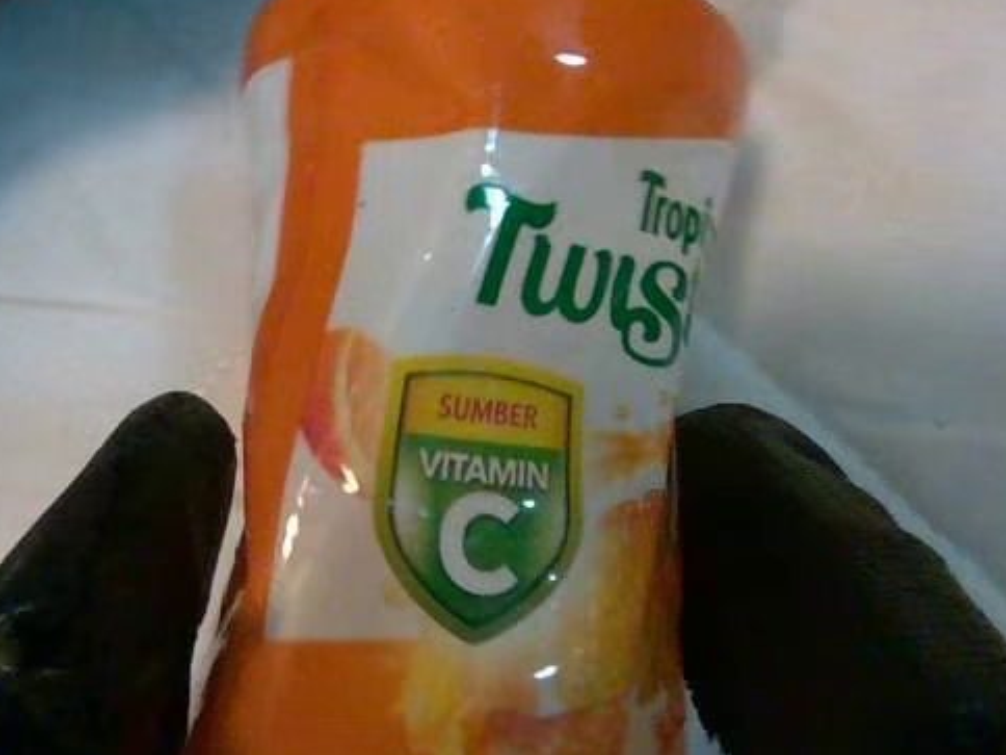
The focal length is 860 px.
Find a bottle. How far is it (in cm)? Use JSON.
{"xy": [497, 109], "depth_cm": 7.5}
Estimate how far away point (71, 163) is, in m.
0.14
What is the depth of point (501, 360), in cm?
7.3
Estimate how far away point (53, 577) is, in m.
0.07
